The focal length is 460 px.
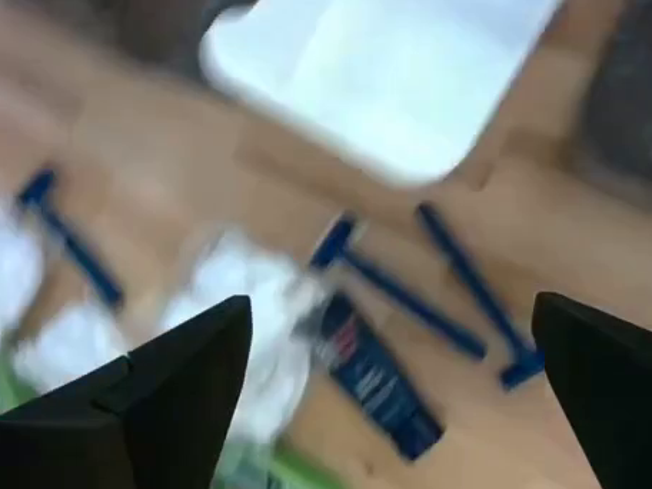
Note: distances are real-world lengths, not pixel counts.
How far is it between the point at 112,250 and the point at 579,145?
313 millimetres

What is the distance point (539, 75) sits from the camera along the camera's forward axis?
256mm

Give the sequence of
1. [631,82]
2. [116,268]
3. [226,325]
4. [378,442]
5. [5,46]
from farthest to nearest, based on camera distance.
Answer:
[5,46] > [116,268] > [378,442] > [631,82] > [226,325]

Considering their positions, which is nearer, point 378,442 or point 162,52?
point 378,442

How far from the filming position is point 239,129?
312 mm

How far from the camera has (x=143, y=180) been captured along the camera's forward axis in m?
0.334

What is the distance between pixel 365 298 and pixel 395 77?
13.4 cm

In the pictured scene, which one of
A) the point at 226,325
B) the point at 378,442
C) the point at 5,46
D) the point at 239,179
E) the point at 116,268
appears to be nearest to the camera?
the point at 226,325

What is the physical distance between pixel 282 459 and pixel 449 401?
4.35 inches

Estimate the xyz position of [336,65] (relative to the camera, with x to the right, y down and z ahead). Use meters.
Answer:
(0.007, -0.111, 0.288)

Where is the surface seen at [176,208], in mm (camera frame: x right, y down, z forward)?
(-101, -25, 326)

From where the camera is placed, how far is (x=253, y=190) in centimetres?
30.9

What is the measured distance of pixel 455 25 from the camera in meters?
0.263

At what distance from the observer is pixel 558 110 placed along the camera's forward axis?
25.2 cm

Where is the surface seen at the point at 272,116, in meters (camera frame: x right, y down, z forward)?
(-0.034, -0.083, 0.305)

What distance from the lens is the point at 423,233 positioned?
27.5 centimetres

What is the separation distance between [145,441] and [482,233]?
0.766 ft

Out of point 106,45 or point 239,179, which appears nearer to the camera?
point 239,179

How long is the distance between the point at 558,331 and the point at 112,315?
316 millimetres

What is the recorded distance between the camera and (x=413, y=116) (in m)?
0.272

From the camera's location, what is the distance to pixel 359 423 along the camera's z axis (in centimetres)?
28.6

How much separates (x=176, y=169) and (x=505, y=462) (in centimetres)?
27.8

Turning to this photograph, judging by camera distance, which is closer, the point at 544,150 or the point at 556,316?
the point at 556,316
